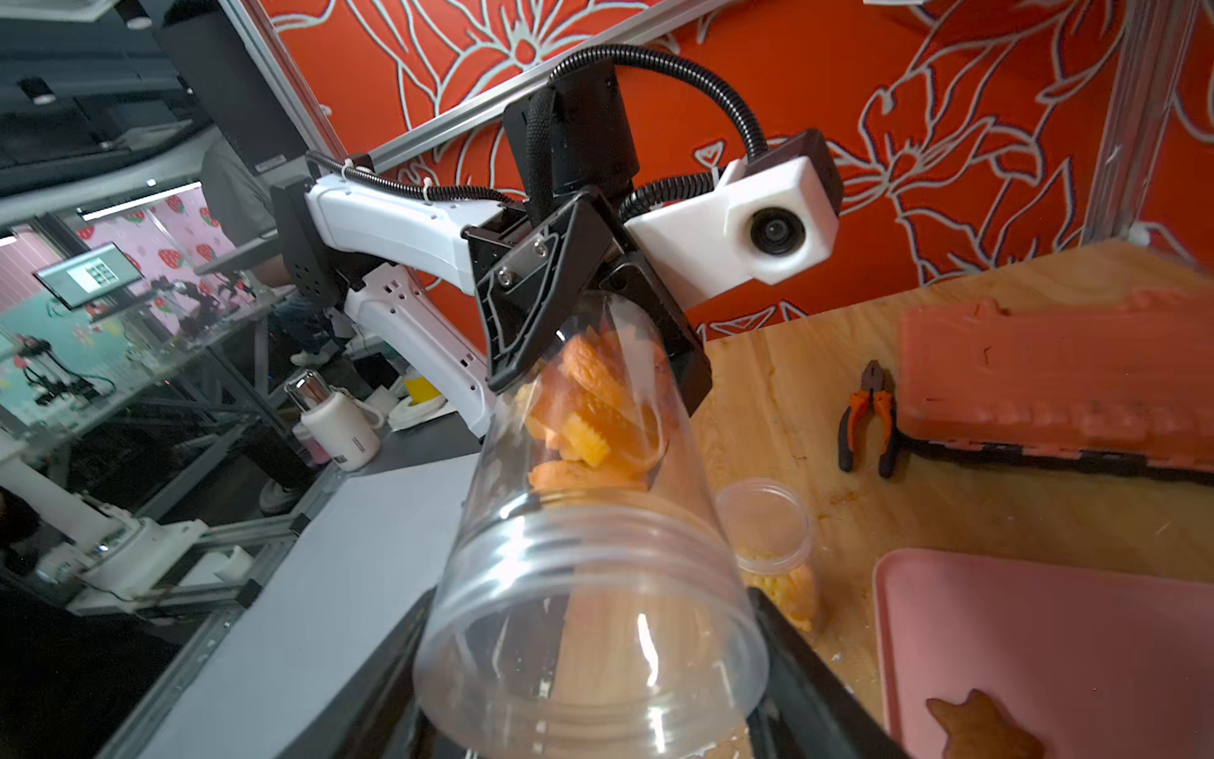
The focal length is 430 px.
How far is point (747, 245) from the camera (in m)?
0.166
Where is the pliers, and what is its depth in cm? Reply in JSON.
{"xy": [874, 396], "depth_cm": 47.6}
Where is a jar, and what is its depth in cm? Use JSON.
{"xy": [765, 515], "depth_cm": 30.2}
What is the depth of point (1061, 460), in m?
0.352
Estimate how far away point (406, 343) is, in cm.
43.8
